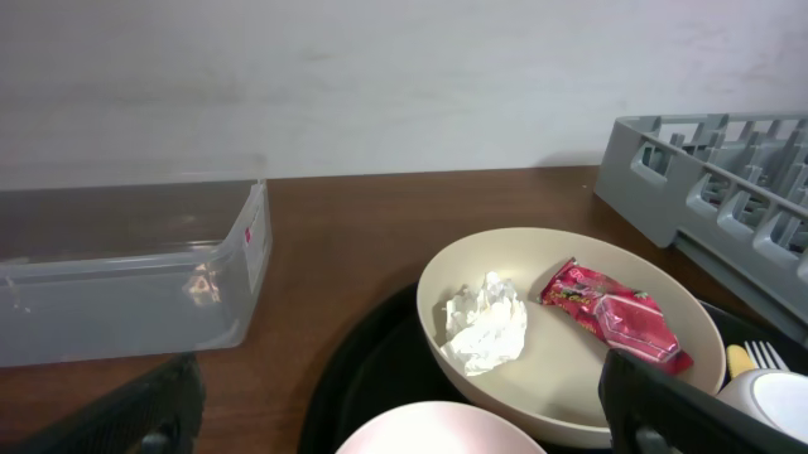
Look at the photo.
Is the gripper currently to the right of the shallow black tray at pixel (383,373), so that it must move left? -> yes
lateral delta fingertips to the red snack wrapper
In cm, please. Answer in a sentence. -> Seen from the wrist camera, the red snack wrapper is offset from the fingertips by 16.0 centimetres to the right.
What is the distance that the fingertips are from the tissue, in cm? Answer in a sentence. -> The tissue sits 20.8 centimetres from the gripper's fingertips.
Gripper-frame vertical error to the shallow black tray, in cm? Answer in a sentence. -> Relative to where the jaws point in the wrist view, the shallow black tray is 15.5 centimetres down.
what correction lines the end effector up with the pink bowl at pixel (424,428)? horizontal and vertical
In cm, please. Answer in a sentence. -> To aim the arm at the pink bowl, jog it 1.2 centimetres to the right and 12.5 centimetres down.
